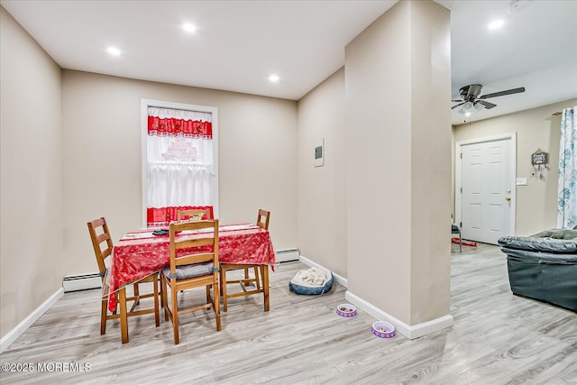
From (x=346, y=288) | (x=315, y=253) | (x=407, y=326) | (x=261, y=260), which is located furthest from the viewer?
(x=315, y=253)

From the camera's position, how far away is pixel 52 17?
2.18 meters

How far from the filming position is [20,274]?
2213 millimetres

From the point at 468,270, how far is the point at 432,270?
7.24 feet

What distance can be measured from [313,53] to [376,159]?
4.73ft

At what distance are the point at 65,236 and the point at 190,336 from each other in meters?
2.23

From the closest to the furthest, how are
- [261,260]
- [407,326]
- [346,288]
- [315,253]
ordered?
[407,326], [261,260], [346,288], [315,253]

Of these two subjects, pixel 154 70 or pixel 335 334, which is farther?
pixel 154 70

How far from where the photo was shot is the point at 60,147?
303 centimetres

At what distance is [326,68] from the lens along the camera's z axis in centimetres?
318

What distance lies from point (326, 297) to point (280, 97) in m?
3.07

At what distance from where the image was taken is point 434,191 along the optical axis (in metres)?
2.10

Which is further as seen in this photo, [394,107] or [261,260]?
[261,260]

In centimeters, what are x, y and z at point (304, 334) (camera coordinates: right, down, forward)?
(13, 120, 213)

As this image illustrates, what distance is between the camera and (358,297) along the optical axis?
259 cm

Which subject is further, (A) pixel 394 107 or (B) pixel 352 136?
(B) pixel 352 136

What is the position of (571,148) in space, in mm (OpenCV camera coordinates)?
(4624, -723, 4145)

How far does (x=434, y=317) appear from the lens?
2.15 m

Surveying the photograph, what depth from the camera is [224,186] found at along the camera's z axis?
381cm

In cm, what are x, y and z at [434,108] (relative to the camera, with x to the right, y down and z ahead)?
(120, -69, 208)

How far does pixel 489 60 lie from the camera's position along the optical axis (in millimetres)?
3006

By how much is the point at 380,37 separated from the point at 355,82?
0.43m

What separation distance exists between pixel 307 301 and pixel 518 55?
3.66 m
